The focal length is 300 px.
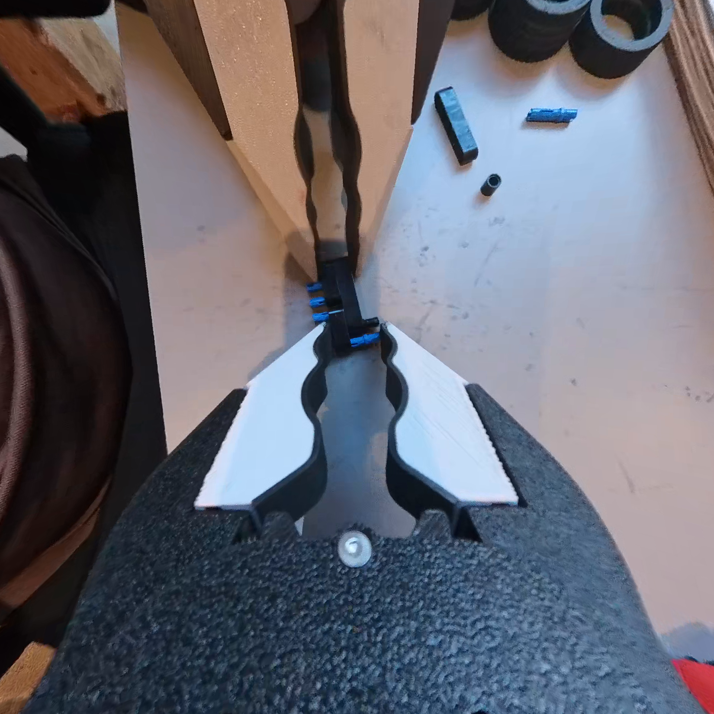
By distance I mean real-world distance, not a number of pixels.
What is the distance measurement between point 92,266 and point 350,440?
25.5cm

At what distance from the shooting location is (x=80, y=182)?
0.251 m

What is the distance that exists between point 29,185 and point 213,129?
22.1 centimetres

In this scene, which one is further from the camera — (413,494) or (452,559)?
(413,494)

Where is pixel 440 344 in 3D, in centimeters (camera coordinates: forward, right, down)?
(15.6, 4.3, -0.6)

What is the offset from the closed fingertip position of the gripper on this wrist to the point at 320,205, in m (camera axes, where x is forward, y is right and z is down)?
(0.005, -0.019, -0.066)

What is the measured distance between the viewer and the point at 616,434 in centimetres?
15.5

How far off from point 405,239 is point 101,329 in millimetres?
228

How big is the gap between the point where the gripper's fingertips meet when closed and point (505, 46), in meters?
0.170

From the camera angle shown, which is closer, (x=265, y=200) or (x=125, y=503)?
(x=265, y=200)

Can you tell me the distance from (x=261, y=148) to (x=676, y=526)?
25.8cm

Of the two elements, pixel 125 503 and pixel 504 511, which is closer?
pixel 504 511

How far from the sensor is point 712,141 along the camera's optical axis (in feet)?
0.507

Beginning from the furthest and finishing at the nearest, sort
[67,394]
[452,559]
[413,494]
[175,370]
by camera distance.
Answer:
[67,394], [175,370], [413,494], [452,559]

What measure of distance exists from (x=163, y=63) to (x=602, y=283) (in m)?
0.260

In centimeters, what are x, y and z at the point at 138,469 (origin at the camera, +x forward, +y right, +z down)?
(23.4, -17.1, 8.7)

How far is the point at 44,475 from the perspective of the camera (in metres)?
0.186

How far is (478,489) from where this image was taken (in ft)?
0.215

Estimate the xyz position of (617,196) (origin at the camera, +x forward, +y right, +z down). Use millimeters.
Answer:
(160, 139, -85)

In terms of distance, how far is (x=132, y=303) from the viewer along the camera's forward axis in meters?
0.245

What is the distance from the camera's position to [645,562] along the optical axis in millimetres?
153

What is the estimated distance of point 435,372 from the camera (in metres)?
0.101

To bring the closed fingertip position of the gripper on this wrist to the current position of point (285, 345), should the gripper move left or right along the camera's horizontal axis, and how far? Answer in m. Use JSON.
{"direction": "left", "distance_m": 0.037}

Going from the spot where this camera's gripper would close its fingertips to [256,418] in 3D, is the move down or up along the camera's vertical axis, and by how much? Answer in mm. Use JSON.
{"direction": "down", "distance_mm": 31}

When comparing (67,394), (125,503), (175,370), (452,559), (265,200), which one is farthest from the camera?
(125,503)

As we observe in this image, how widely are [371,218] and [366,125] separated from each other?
3.1 centimetres

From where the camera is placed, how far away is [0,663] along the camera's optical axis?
287mm
